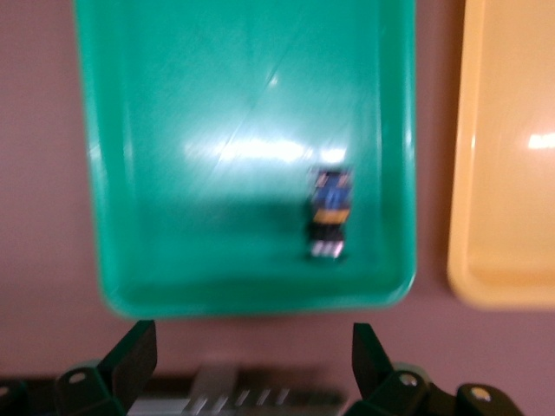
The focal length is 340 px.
What tool-frame translation puts the tip on the yellow tray seen at (512, 217) (inches)? A rough figure will do. Reply in plain English.
9 inches right, 1 inch up and 5 inches forward to reach the yellow tray seen at (512, 217).
